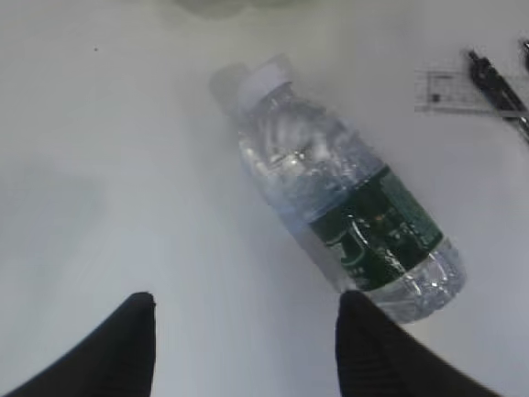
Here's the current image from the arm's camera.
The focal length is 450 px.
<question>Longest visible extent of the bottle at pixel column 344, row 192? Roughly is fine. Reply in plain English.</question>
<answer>Based on the photo, the length of the bottle at pixel column 344, row 192 is estimated at 203 mm.</answer>
